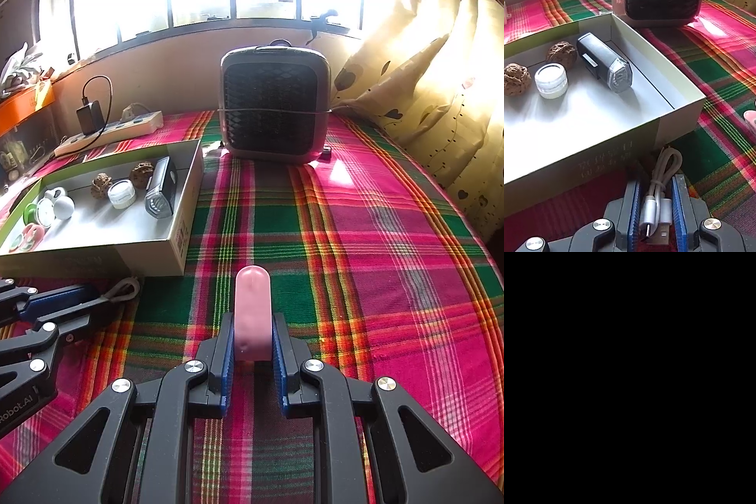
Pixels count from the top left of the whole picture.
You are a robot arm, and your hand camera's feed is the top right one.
**Measure the black bike light near (602,61) to the open cardboard box near (619,140), straight line. A rough figure will do. Answer in a sentence.**
The distance from the black bike light near (602,61) to the open cardboard box near (619,140) is 8 cm.

**which is deeper the small white jar near (550,78) or the open cardboard box near (619,140)
Answer in a sentence.**
When the small white jar near (550,78) and the open cardboard box near (619,140) are compared by camera distance, the farther is the small white jar.

